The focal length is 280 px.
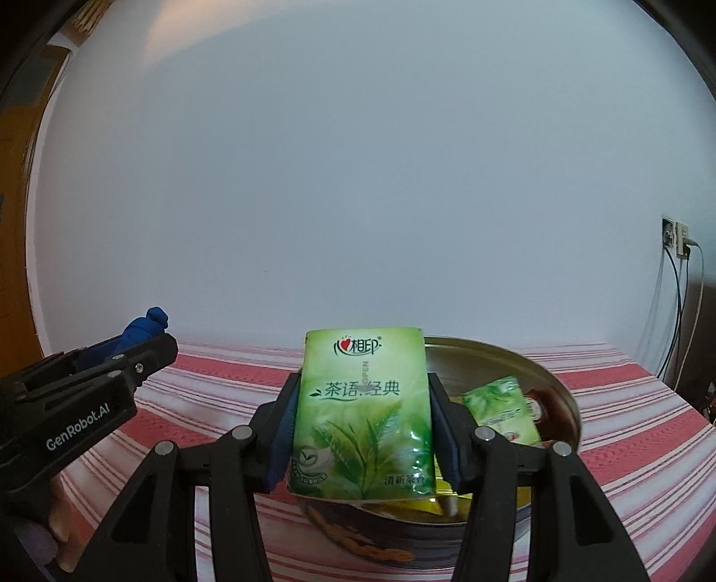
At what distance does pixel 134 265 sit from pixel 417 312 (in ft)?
1.997

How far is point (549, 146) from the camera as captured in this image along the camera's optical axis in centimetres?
33.2

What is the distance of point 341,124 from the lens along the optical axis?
362 mm

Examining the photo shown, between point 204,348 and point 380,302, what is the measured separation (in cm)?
37.5

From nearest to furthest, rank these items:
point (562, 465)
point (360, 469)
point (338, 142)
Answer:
1. point (562, 465)
2. point (360, 469)
3. point (338, 142)

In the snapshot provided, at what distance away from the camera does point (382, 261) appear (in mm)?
421

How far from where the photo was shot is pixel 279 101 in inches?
13.85

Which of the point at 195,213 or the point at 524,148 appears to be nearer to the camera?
the point at 524,148

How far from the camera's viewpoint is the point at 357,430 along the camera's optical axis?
9.3cm

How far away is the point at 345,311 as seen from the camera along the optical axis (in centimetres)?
44.9

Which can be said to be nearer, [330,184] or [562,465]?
[562,465]

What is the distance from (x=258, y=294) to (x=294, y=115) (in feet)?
1.016

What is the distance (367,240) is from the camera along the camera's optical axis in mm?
414

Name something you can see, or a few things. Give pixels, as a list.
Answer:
- wall socket (680, 245)
- blue cloth (146, 329)
- metal tin (555, 394)

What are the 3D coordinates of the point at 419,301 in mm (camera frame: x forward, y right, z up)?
(433, 101, -3)

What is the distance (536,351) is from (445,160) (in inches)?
15.26

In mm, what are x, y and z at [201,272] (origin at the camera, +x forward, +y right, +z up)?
(454, -292, 51)

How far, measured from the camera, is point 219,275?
452 mm
